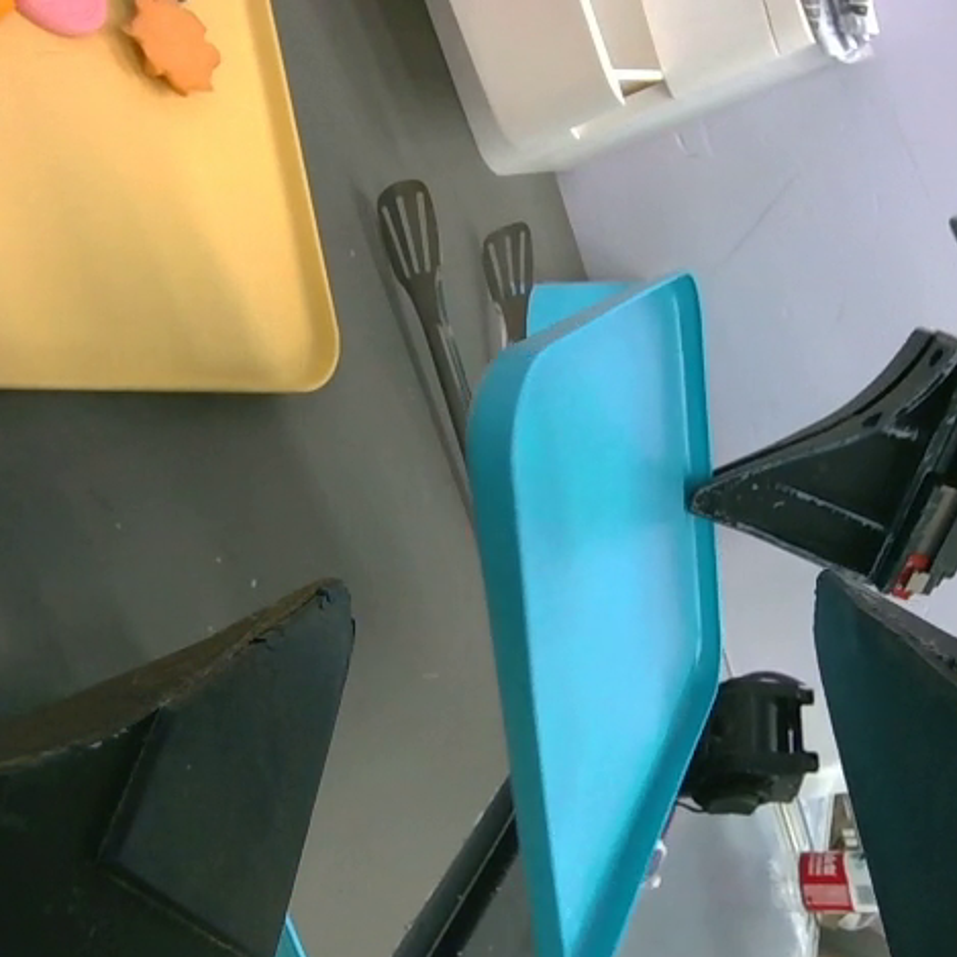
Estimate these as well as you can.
Considering only the image's vertical axis, the way the tray seen at (117, 235) lies from the orange cookie seen at (198, 60) is down.
Relative to the orange cookie seen at (198, 60), the gripper is on the right.
Horizontal centring requires the tray seen at (117, 235) to move toward the right.
